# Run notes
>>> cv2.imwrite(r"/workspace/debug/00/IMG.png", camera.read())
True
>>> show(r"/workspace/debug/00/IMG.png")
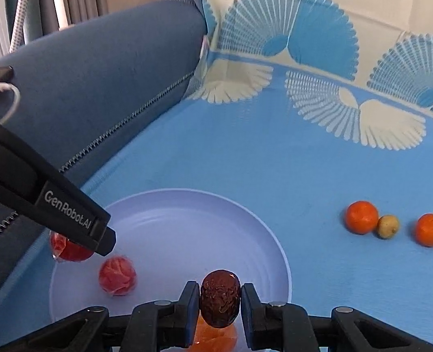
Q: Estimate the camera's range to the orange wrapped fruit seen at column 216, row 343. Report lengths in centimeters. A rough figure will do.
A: 18 cm
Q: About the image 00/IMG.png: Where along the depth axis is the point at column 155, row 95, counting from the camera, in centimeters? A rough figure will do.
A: 46 cm
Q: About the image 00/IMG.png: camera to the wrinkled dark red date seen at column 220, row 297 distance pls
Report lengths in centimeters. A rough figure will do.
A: 12 cm
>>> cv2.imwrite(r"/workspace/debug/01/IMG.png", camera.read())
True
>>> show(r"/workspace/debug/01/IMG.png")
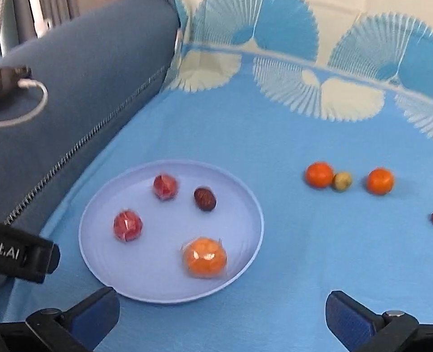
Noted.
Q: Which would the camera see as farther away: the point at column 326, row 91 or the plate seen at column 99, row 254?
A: the point at column 326, row 91
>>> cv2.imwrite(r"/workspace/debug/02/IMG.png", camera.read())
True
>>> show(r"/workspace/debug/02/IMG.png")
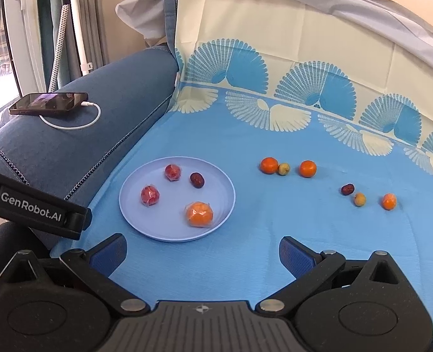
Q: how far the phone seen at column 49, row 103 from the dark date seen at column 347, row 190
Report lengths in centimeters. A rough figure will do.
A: 62 cm
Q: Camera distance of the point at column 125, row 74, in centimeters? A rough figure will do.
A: 52 cm
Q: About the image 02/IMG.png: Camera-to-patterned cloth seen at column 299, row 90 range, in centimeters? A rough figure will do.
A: 69 cm
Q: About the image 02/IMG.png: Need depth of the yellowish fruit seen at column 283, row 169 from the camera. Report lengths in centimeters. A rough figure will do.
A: 49 cm
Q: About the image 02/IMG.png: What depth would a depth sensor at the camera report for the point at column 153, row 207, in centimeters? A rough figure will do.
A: 40 cm
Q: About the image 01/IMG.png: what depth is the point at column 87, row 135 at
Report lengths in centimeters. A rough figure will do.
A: 46 cm
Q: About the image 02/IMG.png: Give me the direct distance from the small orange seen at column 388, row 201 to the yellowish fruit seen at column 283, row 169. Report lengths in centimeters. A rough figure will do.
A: 26 cm
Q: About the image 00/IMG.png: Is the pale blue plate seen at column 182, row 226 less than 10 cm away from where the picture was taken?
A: no
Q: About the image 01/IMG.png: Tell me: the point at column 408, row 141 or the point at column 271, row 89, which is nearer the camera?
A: the point at column 408, row 141
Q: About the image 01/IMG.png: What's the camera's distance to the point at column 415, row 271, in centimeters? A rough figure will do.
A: 33 cm
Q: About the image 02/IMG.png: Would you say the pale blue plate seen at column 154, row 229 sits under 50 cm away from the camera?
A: yes
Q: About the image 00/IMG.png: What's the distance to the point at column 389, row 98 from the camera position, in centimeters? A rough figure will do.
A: 50 cm
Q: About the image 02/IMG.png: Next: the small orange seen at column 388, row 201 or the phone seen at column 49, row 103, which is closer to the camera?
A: the phone
